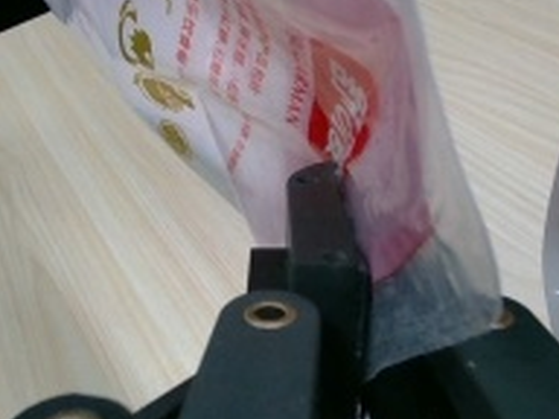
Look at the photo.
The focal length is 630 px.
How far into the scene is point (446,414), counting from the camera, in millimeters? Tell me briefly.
74mm or so.
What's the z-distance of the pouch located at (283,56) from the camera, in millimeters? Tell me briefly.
123mm or so.
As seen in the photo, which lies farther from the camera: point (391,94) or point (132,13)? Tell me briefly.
Farther: point (132,13)
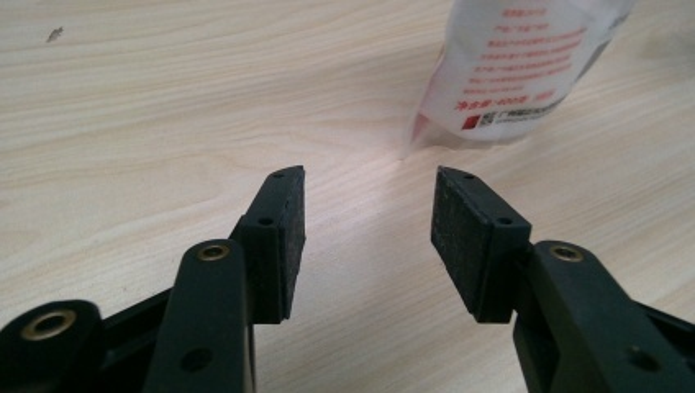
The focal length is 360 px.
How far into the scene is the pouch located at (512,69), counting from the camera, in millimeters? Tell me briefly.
147mm or so.
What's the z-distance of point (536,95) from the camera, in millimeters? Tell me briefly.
168mm or so.
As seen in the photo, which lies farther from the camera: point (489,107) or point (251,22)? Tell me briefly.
Farther: point (251,22)
